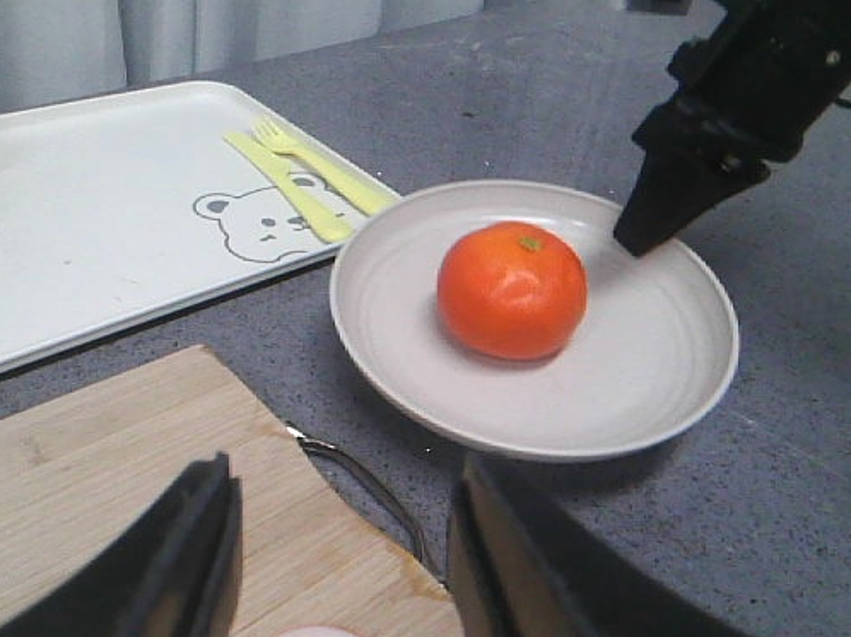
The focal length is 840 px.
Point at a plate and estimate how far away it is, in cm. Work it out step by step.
Position in the image: (646, 364)
Edge pixels: (335, 321), (735, 321)
Span in the image = 735 − 335 = 400 px
Real span ≈ 19.2 cm
Depth = focal length × real span / span in the image = 840 × 19.2 / 400 = 40.3 cm
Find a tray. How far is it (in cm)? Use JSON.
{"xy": [96, 216], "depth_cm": 53.9}
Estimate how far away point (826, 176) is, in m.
0.687
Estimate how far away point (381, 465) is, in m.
0.389
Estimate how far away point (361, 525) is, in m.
0.340
